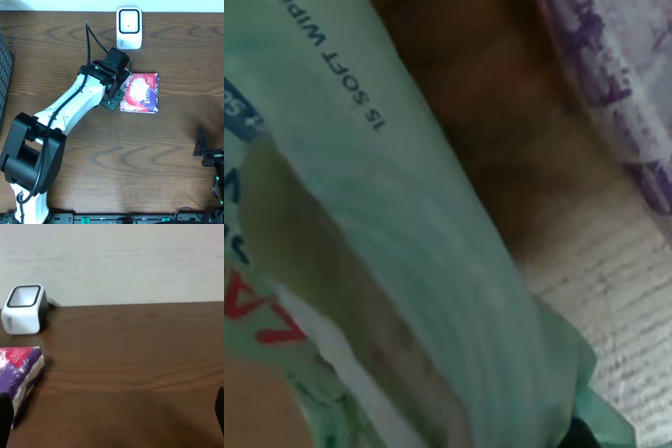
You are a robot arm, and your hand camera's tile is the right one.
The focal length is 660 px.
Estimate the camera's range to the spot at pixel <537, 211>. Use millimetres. Roughly 138 millimetres.
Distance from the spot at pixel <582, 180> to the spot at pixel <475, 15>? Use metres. Around 0.040 metres.
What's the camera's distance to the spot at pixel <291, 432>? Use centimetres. Somewhere near 15.9 centimetres.
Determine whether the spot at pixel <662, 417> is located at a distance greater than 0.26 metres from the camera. No
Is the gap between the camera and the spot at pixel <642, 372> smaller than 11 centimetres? No
